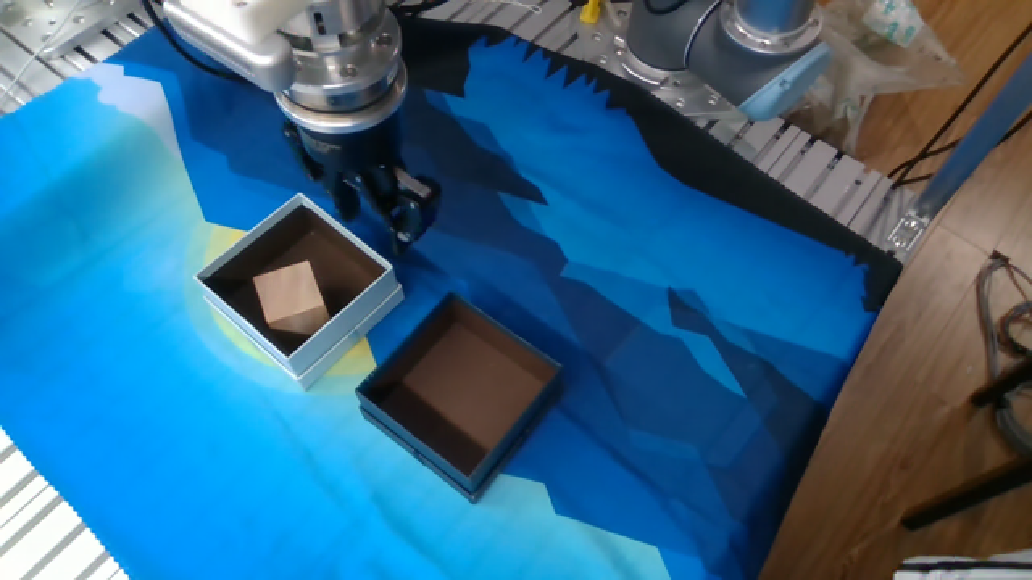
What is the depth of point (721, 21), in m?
0.856
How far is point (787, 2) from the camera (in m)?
0.768
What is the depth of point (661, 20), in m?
0.923
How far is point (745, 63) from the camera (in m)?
0.849
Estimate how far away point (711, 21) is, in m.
0.884
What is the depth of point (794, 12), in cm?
77.8
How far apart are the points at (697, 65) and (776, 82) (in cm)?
10.8
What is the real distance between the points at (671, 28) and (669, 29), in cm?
0.3
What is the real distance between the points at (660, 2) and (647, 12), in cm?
2.7
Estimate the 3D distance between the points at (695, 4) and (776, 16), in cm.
13.3
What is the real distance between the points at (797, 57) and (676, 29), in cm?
15.5
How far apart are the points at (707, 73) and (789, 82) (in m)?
0.107
